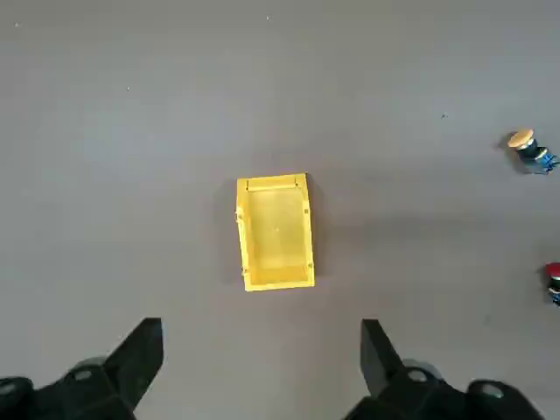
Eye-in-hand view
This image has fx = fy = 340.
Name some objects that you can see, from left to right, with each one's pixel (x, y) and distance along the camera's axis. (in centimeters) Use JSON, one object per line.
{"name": "yellow plastic box", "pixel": [273, 213], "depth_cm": 60.1}
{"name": "small bottle with orange cap", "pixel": [537, 159], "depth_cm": 56.5}

